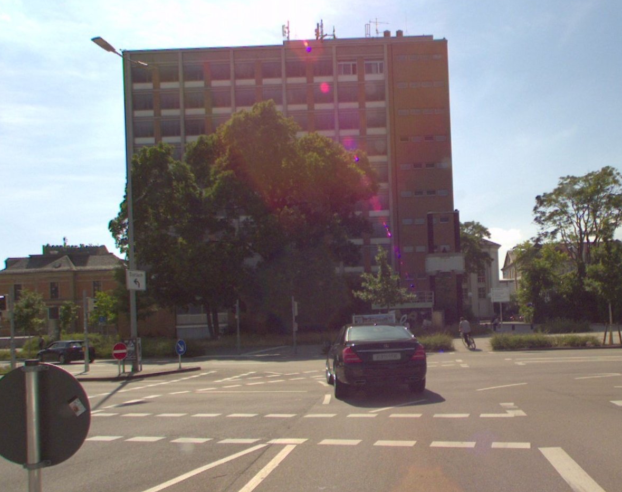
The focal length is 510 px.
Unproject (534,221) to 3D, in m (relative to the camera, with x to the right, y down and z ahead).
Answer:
(24.33, -2.81, 52.87)

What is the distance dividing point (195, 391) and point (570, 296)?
50.9 m

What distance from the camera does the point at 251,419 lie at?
829 cm

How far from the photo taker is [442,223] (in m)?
66.3

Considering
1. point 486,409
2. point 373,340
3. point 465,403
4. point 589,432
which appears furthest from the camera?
point 373,340

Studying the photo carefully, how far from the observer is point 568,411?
6.76 meters

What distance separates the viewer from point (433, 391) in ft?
33.8

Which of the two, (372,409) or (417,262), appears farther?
(417,262)

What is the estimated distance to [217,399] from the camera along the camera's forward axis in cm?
1137

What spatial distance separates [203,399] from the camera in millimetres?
11811

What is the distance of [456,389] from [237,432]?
501 centimetres

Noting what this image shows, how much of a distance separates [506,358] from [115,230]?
33524 millimetres

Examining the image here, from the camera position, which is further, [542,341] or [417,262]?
[417,262]

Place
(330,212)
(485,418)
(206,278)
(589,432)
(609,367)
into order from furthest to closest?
1. (330,212)
2. (206,278)
3. (609,367)
4. (485,418)
5. (589,432)

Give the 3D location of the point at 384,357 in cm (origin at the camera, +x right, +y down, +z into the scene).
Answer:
(137, 203, 925)

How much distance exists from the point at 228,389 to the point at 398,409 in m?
6.17

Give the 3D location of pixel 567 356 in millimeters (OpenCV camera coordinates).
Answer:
(10621, 4400, 19258)

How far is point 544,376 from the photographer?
11.7 metres

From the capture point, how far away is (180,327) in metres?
58.5

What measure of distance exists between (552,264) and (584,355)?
151 ft

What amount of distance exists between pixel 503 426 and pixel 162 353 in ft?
105

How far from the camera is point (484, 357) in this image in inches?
813
